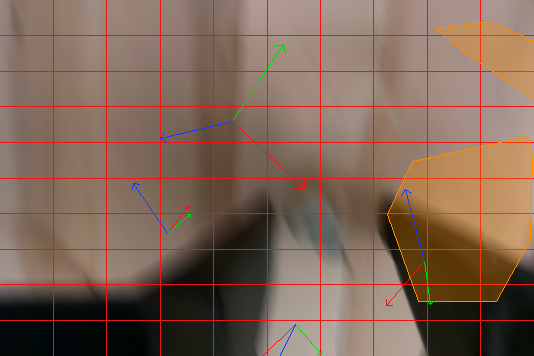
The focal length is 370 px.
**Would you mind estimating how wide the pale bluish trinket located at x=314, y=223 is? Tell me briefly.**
It's about 1.3 cm across.

